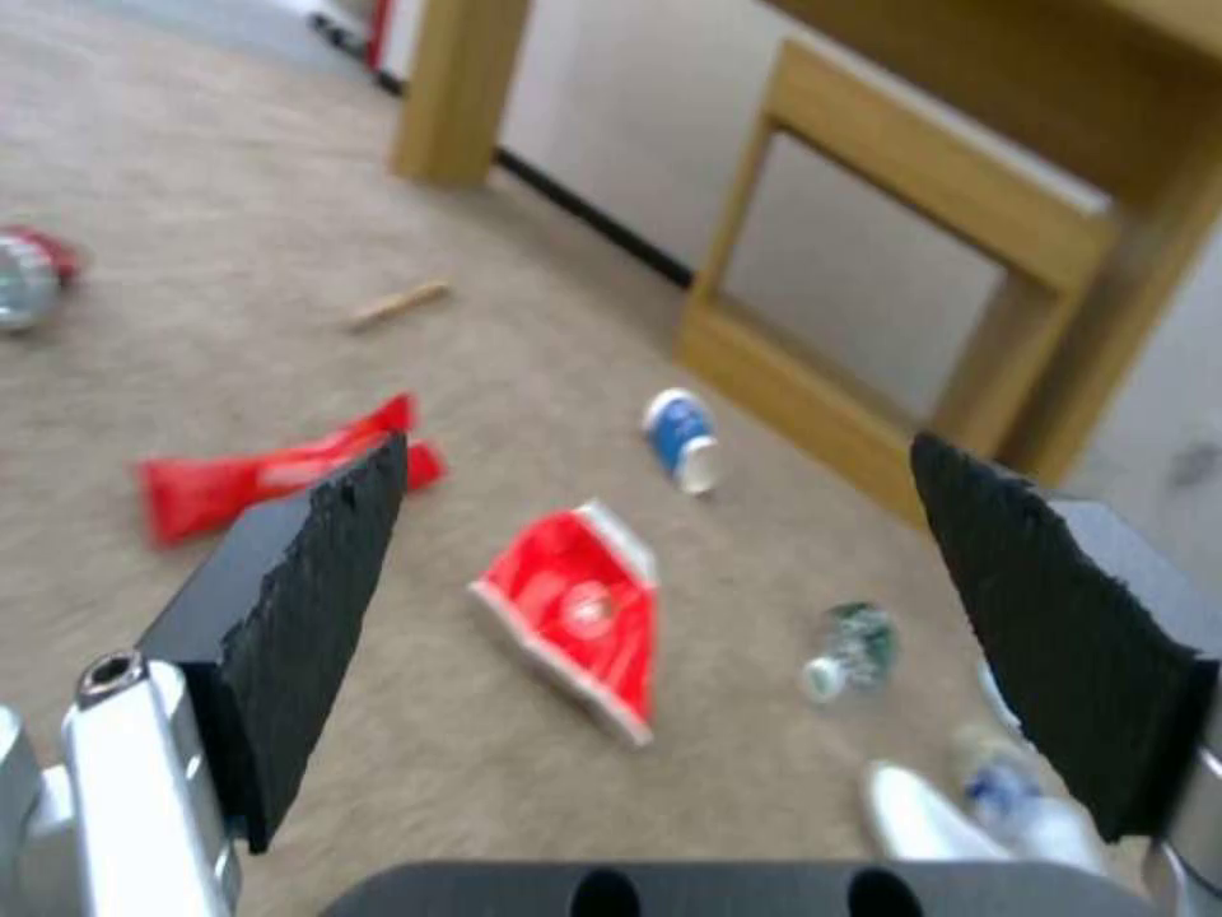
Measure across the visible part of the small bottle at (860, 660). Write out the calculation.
Real size: about 7.3 cm
Opposite edges: (828, 646), (888, 673)
Apparent size = sqrt((888 - 828)^2 + (673 - 646)^2) = 66 px
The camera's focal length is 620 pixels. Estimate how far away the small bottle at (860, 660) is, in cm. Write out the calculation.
Distance = focal length * real size / apparent size = 620 * 7.3 / 66 = 68.6 cm
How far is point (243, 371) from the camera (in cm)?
61.4
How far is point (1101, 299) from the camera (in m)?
1.126
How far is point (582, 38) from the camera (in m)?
1.839
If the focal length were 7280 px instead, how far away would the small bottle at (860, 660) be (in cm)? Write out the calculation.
Distance = focal length * real size / apparent size = 7280 * 7.3 / 66 = 805.2 cm
